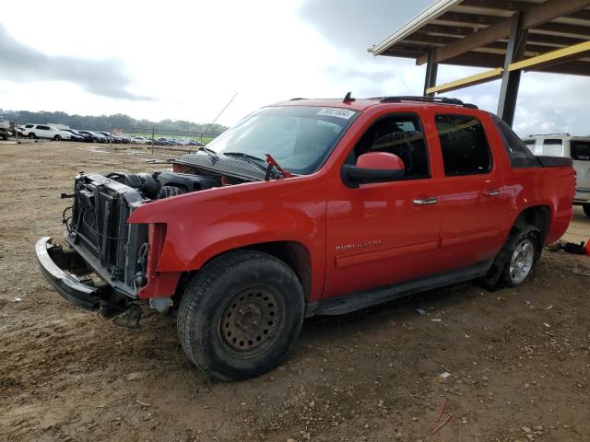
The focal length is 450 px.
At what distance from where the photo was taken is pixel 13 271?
15.4 feet

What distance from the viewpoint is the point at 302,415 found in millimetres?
2682

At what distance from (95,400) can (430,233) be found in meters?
2.77

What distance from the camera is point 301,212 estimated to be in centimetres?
303

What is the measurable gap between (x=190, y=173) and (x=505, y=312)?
3291 mm

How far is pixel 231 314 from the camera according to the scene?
2904 mm

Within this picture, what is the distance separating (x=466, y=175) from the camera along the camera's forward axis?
13.4 ft

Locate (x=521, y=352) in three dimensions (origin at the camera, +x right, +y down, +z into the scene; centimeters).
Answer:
(182, 105, 362)

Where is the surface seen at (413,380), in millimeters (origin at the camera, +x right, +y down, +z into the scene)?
(820, 1107, 3125)

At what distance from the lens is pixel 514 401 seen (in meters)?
2.93

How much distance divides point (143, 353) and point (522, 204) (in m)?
3.89

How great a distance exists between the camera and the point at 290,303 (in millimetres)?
3082

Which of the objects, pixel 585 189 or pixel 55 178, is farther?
pixel 55 178

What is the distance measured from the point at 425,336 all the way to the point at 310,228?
5.04ft

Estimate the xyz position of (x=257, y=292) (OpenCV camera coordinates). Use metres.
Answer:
(-0.24, 0.47, 2.95)

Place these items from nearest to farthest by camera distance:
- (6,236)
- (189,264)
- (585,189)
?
(189,264) < (6,236) < (585,189)

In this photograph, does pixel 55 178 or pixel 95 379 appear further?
pixel 55 178

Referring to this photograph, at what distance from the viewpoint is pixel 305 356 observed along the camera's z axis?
3.35 m

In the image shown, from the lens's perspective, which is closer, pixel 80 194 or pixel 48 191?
pixel 80 194

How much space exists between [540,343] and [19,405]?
385 cm

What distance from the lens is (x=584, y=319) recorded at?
14.3 feet

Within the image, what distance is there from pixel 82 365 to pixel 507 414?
278 centimetres

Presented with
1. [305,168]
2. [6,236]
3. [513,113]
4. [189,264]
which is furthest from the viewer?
[513,113]
